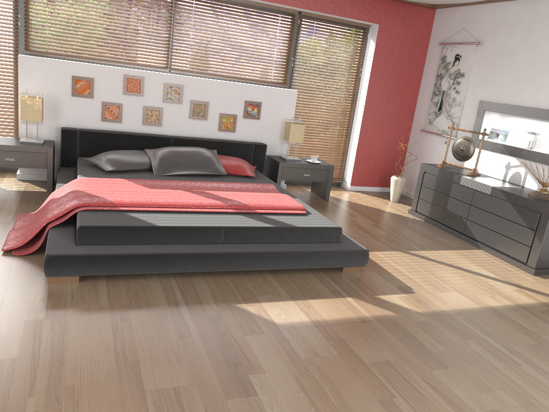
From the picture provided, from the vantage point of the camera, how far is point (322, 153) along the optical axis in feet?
20.6

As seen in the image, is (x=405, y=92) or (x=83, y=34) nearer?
(x=83, y=34)

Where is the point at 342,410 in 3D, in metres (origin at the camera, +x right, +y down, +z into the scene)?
(0.29, 0.87, 2.03)

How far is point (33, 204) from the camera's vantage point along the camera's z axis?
160 inches

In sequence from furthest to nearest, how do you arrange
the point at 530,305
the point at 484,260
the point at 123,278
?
the point at 484,260 > the point at 530,305 > the point at 123,278

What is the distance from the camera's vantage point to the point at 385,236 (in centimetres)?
455

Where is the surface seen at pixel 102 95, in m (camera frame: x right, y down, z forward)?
(-1.74, -1.12, 4.82)

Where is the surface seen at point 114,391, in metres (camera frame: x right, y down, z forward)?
(-0.66, 0.76, 1.96)

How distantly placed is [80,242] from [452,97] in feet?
15.2

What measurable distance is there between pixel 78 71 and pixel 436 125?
13.7 ft

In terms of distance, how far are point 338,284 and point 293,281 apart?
32 centimetres

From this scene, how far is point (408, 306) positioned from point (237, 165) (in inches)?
93.1

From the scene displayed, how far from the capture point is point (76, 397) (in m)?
1.89

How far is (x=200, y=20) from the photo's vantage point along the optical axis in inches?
207

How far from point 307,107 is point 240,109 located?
3.28 ft

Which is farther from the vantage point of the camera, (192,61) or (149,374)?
(192,61)

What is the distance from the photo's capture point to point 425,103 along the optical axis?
6.19 metres

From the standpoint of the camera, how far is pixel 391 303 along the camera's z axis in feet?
10.3

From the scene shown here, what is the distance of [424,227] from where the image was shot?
505 centimetres

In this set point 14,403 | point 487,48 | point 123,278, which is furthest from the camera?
point 487,48

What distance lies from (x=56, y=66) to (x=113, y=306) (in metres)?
3.00

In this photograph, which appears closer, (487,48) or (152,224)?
(152,224)

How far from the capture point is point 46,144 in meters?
4.50
